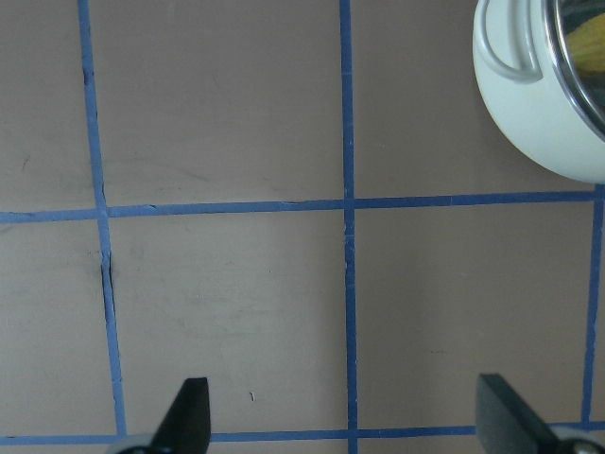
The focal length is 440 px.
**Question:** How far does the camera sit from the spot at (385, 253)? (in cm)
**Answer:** 42.9 cm

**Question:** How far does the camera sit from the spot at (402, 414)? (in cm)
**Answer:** 45.1 cm

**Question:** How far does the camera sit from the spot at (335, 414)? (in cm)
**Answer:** 45.2 cm

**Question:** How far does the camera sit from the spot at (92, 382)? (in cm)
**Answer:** 45.2 cm

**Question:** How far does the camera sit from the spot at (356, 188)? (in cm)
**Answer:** 42.1 cm

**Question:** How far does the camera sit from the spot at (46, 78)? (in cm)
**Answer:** 41.2 cm

